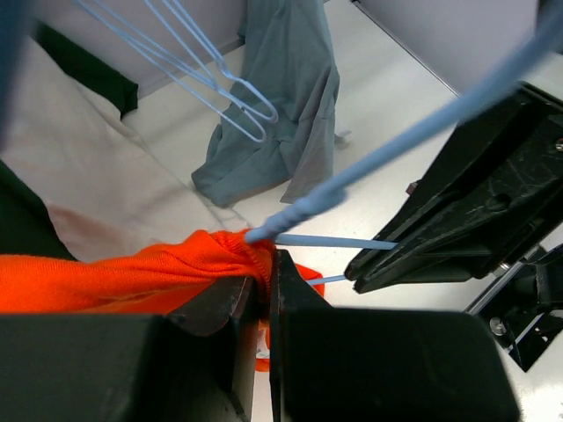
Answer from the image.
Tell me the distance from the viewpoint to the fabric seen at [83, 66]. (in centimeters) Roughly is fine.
56 cm.
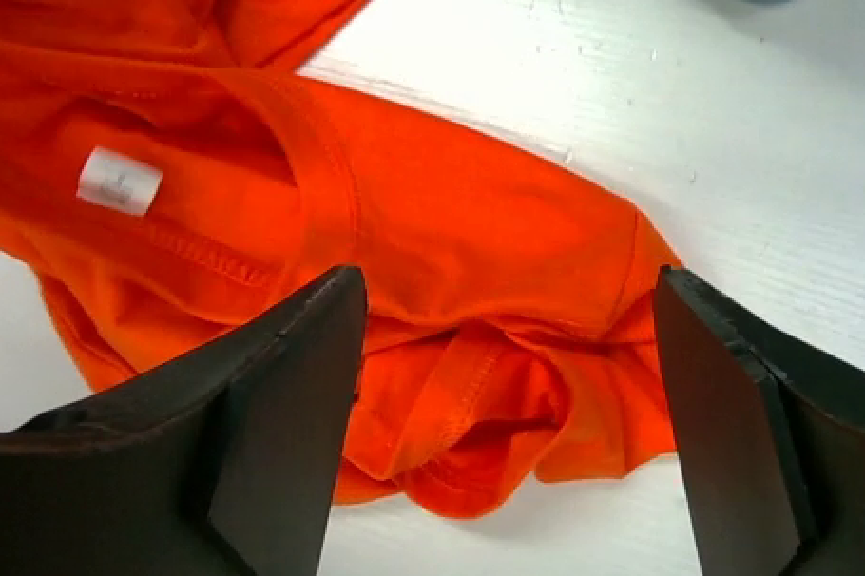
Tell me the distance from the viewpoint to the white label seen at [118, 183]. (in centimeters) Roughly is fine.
27 cm.
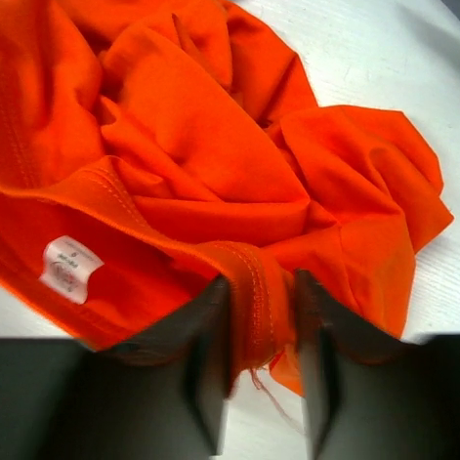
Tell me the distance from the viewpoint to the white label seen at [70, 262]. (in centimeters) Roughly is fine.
16 cm.
